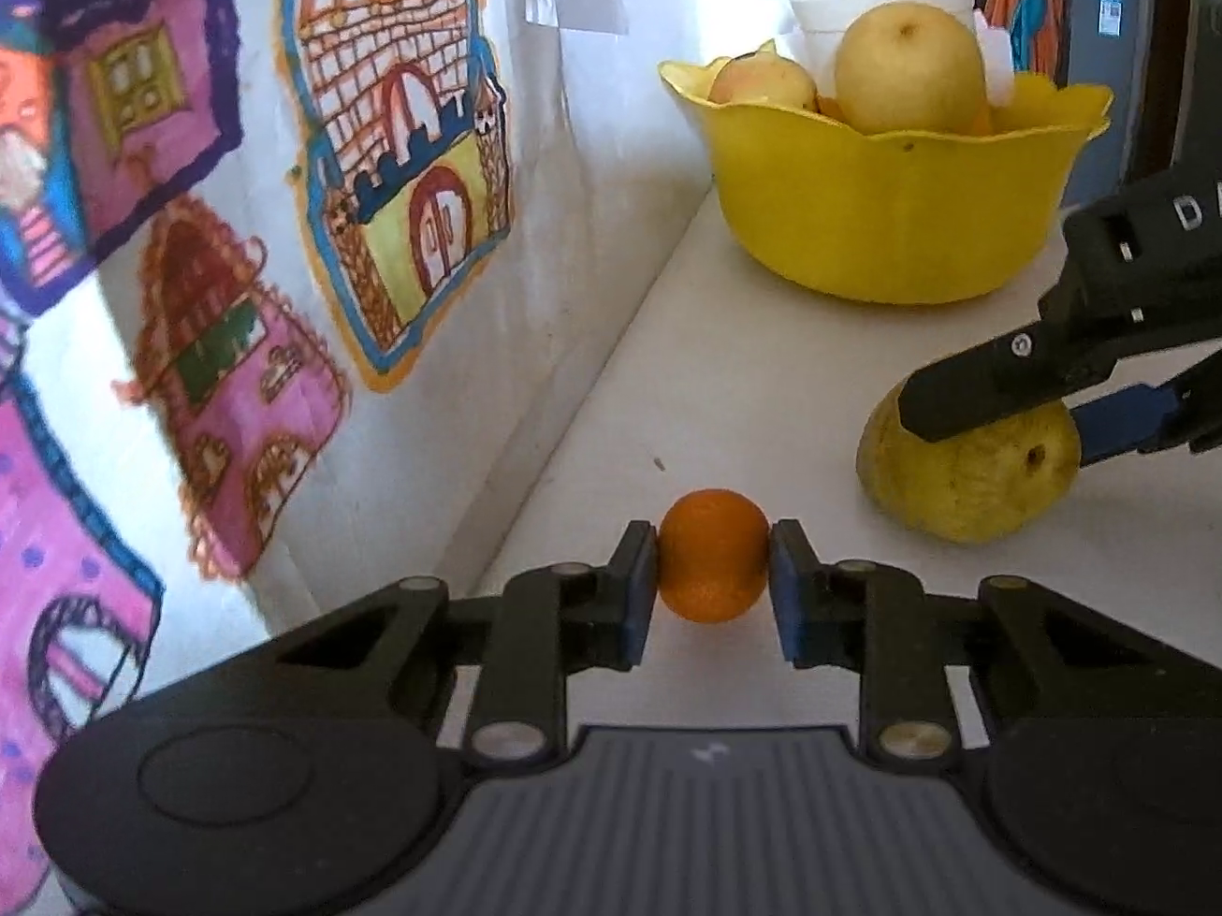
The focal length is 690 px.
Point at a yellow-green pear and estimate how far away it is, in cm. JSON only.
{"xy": [968, 481], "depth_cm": 16.5}
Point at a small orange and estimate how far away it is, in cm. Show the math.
Location: (713, 569)
Edge pixels: (708, 623), (715, 488)
Apparent size = sqrt((715 - 708)^2 + (623 - 488)^2) = 135 px
Actual size ≈ 2.9 cm
Depth = focal length * actual size / apparent size = 690 * 2.9 / 135 = 14.8 cm
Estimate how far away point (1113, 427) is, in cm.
18.3
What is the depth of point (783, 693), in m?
0.160
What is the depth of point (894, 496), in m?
0.180
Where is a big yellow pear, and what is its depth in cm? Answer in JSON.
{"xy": [908, 67], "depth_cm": 20.7}
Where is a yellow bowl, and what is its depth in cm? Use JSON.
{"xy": [893, 210], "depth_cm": 25.6}
